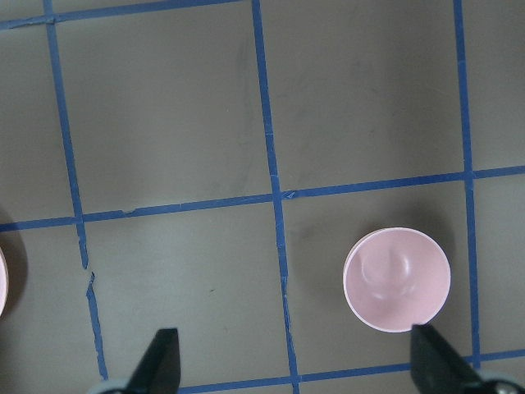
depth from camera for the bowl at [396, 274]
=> 464 millimetres.
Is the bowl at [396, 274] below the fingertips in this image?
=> No.
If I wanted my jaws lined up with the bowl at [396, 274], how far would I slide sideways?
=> Right: 147 millimetres.
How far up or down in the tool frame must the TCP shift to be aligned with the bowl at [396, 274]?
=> Down: 66 millimetres.
